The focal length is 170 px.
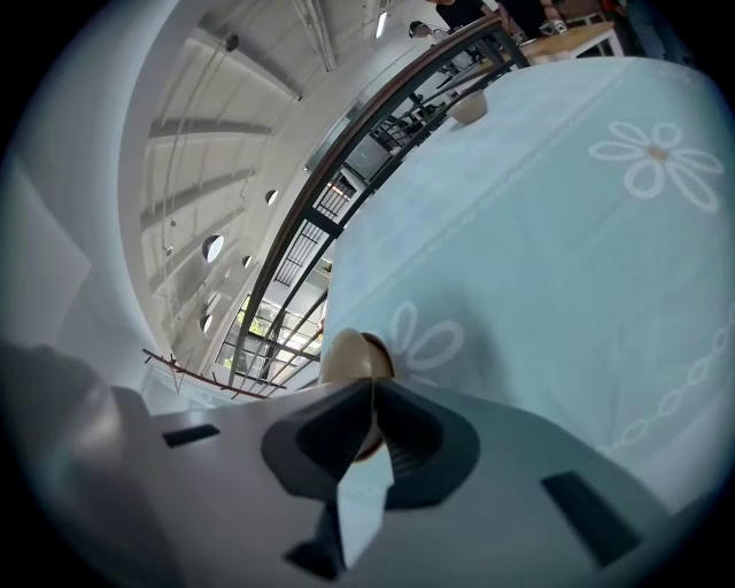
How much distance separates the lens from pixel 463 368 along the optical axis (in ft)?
0.403

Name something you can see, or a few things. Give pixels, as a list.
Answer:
- bowl (351, 358)

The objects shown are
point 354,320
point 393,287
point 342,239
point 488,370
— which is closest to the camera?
point 488,370

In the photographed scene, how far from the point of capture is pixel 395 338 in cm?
19.6

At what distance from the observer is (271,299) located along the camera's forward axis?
6.481 m

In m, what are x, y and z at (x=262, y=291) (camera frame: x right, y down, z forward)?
(-0.713, -0.019, 0.991)

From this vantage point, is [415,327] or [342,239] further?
[342,239]

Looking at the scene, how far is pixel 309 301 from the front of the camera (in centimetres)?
684.9

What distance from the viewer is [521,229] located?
5.03 inches

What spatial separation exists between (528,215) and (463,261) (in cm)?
8.2

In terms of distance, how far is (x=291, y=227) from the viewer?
0.746 metres

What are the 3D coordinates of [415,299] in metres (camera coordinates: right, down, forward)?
(0.048, 0.006, 0.201)

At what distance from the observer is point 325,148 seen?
4.859 m

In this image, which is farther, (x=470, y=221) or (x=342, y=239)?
(x=342, y=239)

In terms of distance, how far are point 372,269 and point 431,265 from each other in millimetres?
138

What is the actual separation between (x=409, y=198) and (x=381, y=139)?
614.7 cm

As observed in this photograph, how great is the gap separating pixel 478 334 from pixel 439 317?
4.4 centimetres

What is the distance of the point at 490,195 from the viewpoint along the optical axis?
6.78 inches
